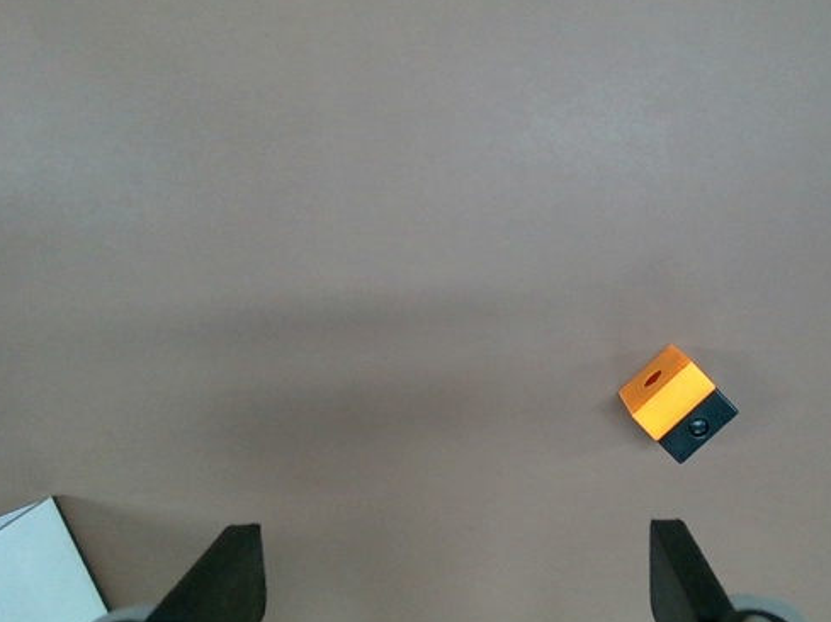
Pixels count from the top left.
how far from the orange block at (673, 401) are the gripper tips right now
A rough figure will do. Spell it out. Forty-four centimetres.
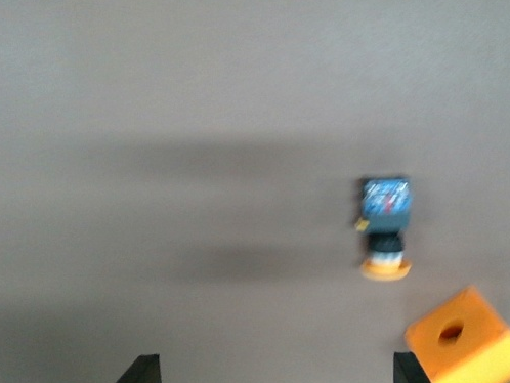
how far from the block at (466, 354) are the gripper tips right now
A rough figure will do. Spell it out. Eighteen centimetres.
